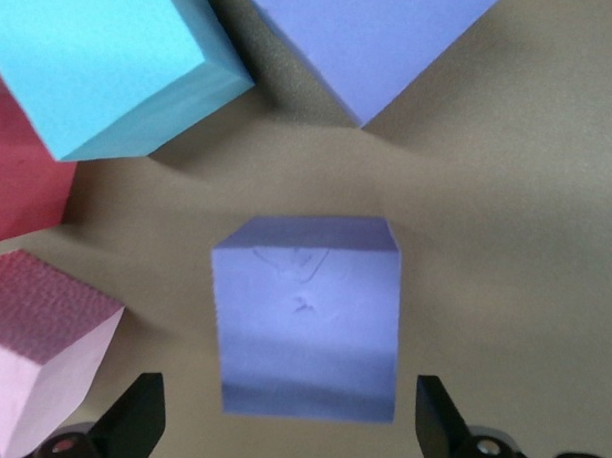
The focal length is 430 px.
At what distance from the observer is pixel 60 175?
0.192 meters

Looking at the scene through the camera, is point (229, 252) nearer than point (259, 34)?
Yes

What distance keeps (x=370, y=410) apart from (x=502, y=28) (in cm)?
15.5

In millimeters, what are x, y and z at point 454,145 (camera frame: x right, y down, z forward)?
(63, -35, 180)

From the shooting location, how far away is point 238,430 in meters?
0.220

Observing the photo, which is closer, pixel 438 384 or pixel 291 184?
pixel 438 384

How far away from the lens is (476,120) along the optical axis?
0.177 meters

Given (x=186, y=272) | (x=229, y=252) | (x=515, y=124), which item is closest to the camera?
(x=229, y=252)

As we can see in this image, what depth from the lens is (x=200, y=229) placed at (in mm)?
200

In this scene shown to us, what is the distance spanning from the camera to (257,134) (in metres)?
0.188

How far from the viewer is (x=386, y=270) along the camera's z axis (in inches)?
5.23

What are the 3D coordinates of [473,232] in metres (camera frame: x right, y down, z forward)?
(0.074, 0.002, 0.187)

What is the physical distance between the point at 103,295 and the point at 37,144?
7.8cm

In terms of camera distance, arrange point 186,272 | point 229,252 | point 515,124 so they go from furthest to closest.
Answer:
point 186,272 → point 515,124 → point 229,252

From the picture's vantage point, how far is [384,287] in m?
0.134

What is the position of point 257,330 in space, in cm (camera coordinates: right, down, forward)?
(-1.6, 3.4, 14.2)

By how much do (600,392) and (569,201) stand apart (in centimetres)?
9.4

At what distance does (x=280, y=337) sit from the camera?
142mm

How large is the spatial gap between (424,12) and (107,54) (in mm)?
92

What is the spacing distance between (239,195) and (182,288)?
5.4 centimetres

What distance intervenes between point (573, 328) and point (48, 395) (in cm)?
23.0

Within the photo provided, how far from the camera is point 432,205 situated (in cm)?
18.6

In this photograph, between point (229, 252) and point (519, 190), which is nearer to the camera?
point (229, 252)
